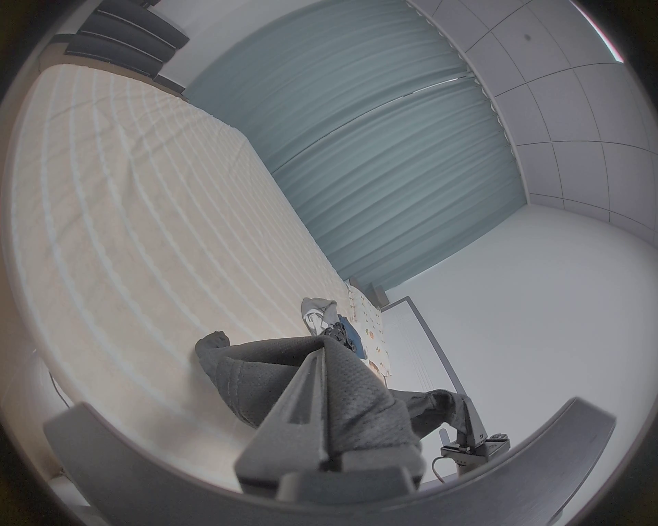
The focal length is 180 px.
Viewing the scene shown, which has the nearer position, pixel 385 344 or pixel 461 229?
pixel 385 344

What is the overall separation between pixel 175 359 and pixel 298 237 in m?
0.966

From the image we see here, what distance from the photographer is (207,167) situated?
1.766 ft

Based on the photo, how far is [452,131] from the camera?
129.5 centimetres

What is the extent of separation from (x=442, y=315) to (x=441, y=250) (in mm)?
856

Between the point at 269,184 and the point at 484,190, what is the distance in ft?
7.118

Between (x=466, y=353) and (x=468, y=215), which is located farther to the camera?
(x=468, y=215)

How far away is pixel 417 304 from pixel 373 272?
587mm

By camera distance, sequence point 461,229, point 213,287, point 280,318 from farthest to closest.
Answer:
1. point 461,229
2. point 280,318
3. point 213,287

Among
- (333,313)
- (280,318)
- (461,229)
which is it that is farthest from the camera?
(461,229)

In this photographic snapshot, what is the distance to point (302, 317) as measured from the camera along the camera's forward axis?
26.00 inches

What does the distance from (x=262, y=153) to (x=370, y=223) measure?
126.1cm

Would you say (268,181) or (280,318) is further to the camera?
(268,181)

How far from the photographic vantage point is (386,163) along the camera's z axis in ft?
4.881

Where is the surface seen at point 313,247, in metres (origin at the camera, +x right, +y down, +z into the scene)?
(-0.105, -0.111, 1.316)

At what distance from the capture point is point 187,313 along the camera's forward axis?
27.8 centimetres

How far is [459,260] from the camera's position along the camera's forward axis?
162.3 centimetres

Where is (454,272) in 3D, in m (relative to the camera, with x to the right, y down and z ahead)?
(1.244, 0.100, 1.526)

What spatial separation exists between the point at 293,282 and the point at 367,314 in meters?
0.799

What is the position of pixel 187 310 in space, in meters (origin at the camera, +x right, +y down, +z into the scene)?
(-0.270, 0.091, 0.281)

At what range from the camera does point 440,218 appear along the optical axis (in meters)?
1.641

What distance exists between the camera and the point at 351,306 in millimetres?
1310

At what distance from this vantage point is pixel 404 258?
1.828 meters
